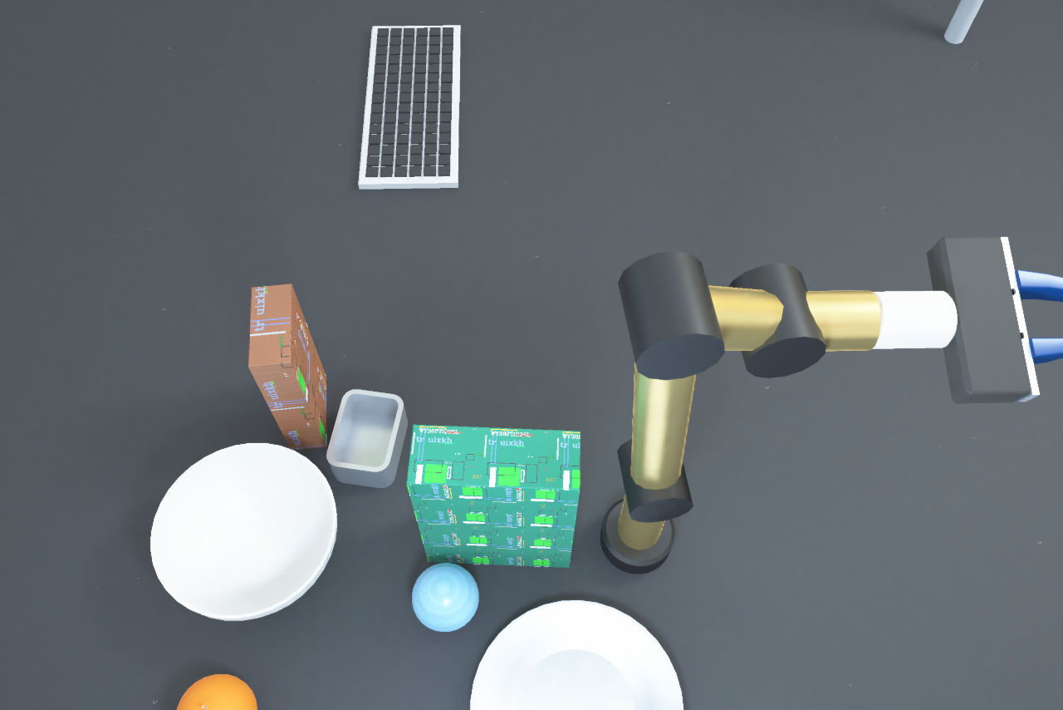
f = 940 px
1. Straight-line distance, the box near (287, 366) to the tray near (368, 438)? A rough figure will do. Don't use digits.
one hundred eighty-eight millimetres
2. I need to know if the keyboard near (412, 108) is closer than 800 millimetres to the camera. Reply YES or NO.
NO
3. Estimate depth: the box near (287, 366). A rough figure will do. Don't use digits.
eight hundred ninety-one millimetres
